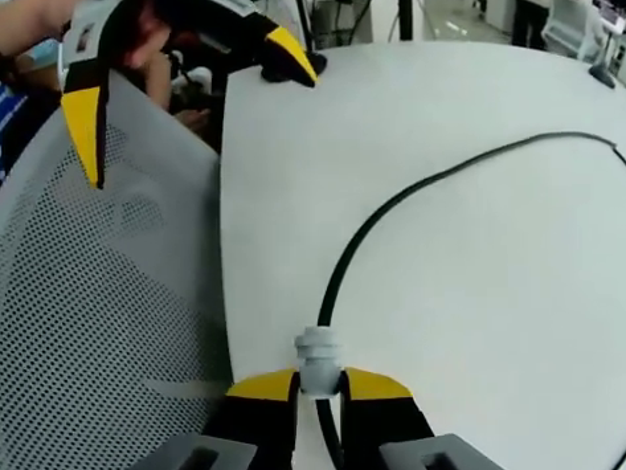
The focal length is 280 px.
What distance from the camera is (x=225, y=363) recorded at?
19.7 centimetres

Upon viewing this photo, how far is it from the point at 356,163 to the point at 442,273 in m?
0.129

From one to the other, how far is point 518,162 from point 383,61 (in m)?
0.266

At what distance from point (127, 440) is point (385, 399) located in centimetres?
16.9

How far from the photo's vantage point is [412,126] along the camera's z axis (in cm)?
27.8

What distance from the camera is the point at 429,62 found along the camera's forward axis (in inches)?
14.35

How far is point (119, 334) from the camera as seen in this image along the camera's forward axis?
15.1cm

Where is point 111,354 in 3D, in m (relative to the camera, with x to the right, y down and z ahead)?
(-0.135, 0.080, 0.139)

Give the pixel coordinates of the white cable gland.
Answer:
[319,358]

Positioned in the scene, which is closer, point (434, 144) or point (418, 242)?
point (418, 242)

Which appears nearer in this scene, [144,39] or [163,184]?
[144,39]

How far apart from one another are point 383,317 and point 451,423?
0.090 metres

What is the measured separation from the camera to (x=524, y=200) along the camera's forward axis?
0.686ft

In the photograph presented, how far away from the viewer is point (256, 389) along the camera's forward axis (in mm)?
82

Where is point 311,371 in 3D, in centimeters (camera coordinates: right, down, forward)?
(0.0, 5.8, 10.9)

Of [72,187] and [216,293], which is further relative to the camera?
[216,293]

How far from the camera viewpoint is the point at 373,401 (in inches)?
3.02

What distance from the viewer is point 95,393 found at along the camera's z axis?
0.380ft
